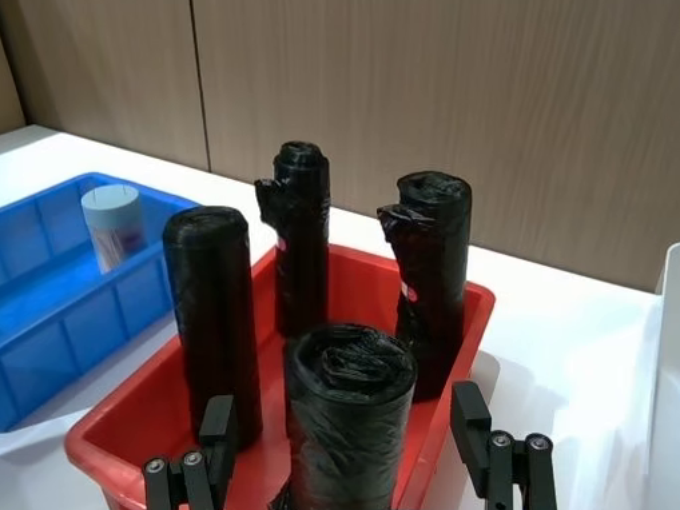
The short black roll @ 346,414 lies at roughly 0.177 m from the camera.
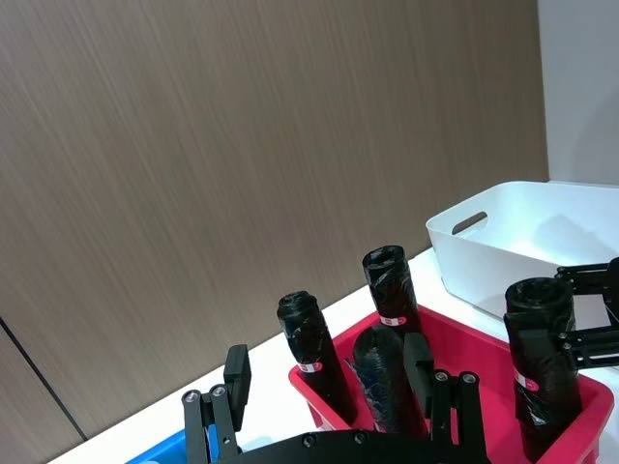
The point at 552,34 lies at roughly 0.736 m from the camera.
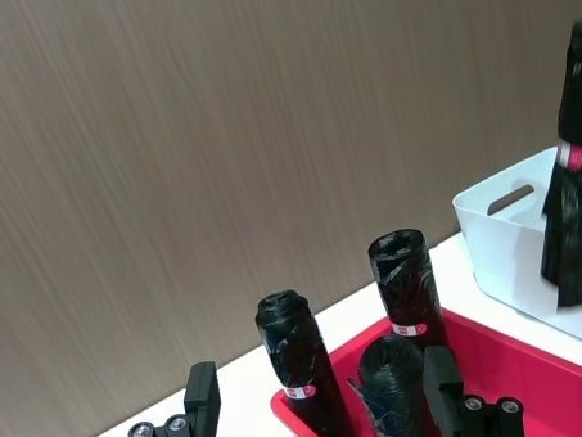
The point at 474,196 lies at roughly 0.566 m from the camera.
